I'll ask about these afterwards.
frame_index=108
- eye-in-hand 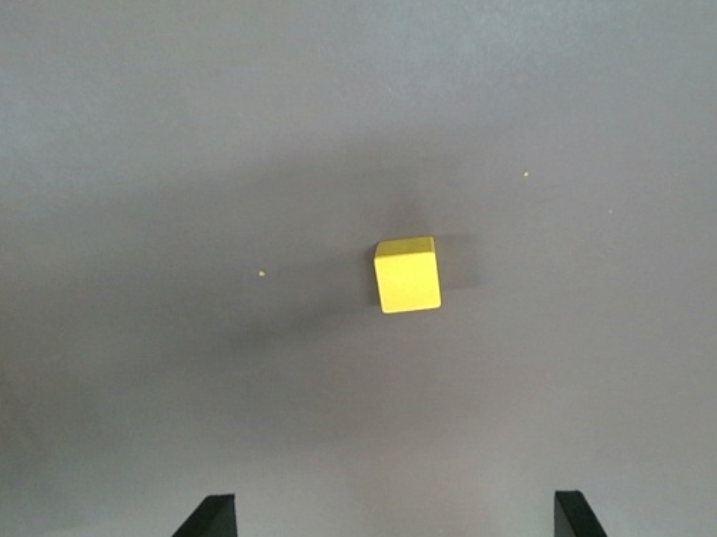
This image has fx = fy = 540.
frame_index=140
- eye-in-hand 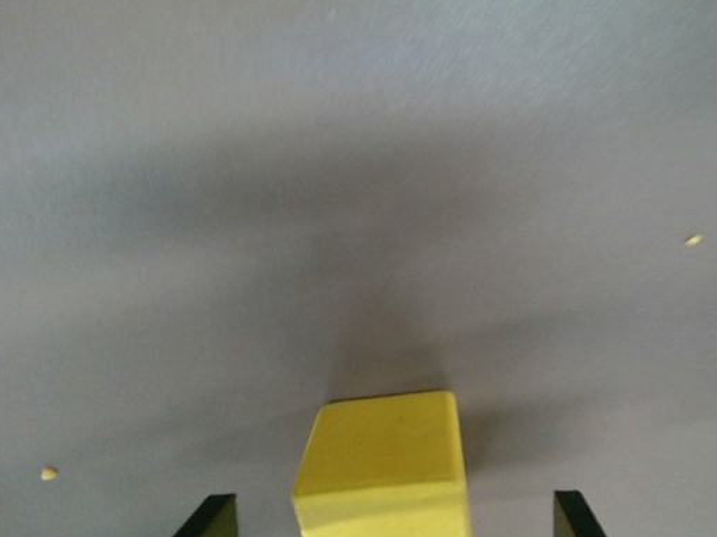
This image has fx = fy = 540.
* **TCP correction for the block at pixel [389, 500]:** left: 0.1 centimeters, then up: 0.5 centimeters
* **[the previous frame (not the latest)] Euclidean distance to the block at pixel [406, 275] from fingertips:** 28.8 centimeters
